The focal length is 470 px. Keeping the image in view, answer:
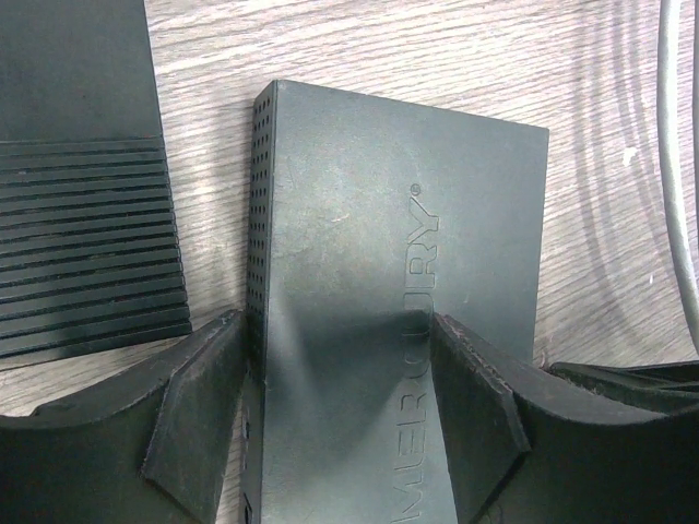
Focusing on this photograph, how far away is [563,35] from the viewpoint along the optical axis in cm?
19.7

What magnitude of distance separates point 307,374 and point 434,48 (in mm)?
124

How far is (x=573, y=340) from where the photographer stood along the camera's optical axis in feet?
0.70

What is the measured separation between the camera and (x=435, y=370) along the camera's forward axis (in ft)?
0.45

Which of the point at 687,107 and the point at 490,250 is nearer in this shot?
the point at 490,250

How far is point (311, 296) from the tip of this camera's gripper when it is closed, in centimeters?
2.0

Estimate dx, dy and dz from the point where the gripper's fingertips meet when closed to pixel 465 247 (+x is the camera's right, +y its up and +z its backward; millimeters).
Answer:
(42, 24, -4)

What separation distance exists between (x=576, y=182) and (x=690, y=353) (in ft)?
0.41

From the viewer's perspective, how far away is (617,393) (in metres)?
0.17

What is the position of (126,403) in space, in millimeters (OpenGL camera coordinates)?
(-36, -23, -75)

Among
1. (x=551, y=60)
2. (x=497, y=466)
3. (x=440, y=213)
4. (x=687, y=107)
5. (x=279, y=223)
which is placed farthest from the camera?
(x=687, y=107)

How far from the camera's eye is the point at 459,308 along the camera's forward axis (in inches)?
6.07

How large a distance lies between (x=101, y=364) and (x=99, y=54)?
85mm

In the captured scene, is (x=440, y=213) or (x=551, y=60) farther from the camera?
(x=551, y=60)

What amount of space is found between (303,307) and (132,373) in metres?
0.05

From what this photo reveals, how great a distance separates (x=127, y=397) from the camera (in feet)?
0.26

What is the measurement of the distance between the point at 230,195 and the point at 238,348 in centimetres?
4.7

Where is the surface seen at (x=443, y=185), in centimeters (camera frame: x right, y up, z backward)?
(3.0, 2.4, -14.8)

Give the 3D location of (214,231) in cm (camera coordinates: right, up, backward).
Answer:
(-4.2, 0.9, -14.6)

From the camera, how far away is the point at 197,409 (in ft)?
0.32

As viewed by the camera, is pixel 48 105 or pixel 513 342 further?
pixel 513 342

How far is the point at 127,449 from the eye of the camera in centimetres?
6.7

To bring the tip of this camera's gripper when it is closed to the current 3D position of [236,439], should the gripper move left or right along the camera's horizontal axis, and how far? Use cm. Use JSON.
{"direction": "left", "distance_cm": 3.3}

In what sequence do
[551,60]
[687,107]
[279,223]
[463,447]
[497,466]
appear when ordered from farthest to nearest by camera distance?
[687,107], [551,60], [279,223], [463,447], [497,466]

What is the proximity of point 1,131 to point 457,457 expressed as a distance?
137mm

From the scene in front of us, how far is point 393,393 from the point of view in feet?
0.48

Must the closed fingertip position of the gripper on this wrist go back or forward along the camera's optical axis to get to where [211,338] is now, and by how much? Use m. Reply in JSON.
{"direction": "back", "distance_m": 0.034}
